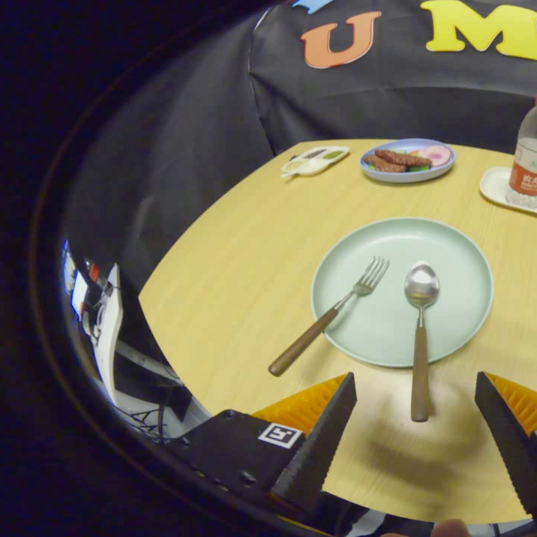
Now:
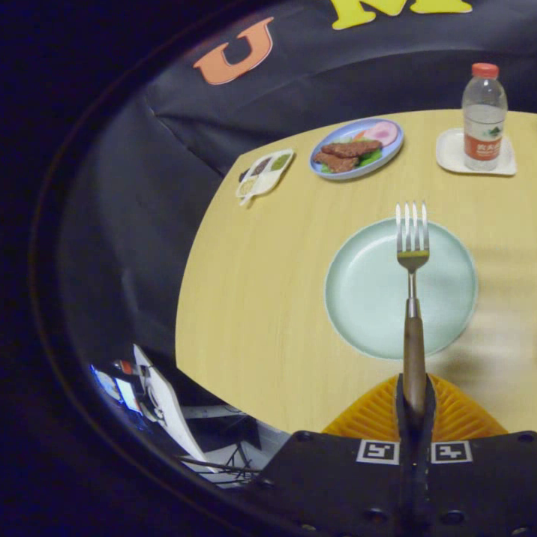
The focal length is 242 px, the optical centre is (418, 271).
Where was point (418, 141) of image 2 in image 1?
[466, 169]
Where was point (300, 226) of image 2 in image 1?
[324, 210]
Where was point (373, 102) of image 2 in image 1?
[438, 131]
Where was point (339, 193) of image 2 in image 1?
[375, 192]
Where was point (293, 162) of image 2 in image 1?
[345, 158]
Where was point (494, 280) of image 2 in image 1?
[507, 308]
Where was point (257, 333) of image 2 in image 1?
[228, 291]
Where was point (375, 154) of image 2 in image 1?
[423, 168]
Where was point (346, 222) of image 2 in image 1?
[371, 217]
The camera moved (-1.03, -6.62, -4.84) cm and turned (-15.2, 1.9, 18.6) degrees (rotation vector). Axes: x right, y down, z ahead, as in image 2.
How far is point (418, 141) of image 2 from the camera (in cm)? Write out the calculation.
In image 1: (466, 169)
Lens distortion: too large to triangulate
Depth by eye ≈ 43.1 cm
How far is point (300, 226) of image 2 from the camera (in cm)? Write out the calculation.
In image 1: (324, 210)
Lens distortion: too large to triangulate
Depth by eye ≈ 39.6 cm
